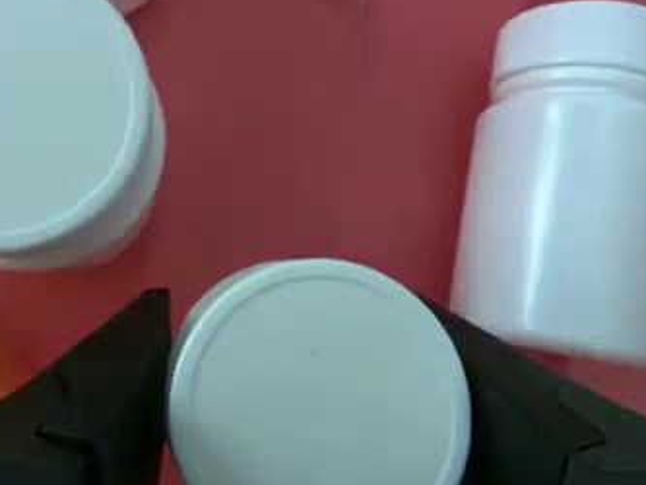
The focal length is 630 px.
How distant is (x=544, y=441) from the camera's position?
0.068 meters

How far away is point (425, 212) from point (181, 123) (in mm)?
64

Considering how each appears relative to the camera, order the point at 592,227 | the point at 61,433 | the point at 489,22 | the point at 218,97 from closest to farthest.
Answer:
1. the point at 61,433
2. the point at 592,227
3. the point at 218,97
4. the point at 489,22

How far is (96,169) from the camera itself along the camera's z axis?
0.234 ft

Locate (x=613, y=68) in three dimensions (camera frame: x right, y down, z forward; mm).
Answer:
(57, -34, 131)

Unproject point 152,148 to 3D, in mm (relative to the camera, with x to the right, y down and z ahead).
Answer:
(-23, -13, 83)

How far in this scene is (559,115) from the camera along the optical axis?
130 mm

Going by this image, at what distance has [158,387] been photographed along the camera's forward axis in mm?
83

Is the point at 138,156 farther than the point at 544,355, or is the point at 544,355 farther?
the point at 544,355

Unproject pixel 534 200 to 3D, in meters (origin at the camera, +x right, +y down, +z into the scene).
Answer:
(0.040, -0.008, 0.128)

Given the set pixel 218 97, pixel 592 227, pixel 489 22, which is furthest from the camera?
pixel 489 22

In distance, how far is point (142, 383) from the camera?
2.93 inches

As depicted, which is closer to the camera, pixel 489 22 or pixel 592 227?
pixel 592 227

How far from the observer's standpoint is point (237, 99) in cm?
15.0

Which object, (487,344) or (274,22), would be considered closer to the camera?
(487,344)

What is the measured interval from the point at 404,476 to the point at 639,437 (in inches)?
0.98

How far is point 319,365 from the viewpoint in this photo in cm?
7.6

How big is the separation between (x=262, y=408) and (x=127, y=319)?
27 mm

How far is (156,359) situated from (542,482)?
0.047 meters

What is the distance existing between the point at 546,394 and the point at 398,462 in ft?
0.060

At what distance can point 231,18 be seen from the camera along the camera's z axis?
0.151 metres

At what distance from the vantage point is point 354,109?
15.8 centimetres

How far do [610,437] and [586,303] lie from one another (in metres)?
0.060
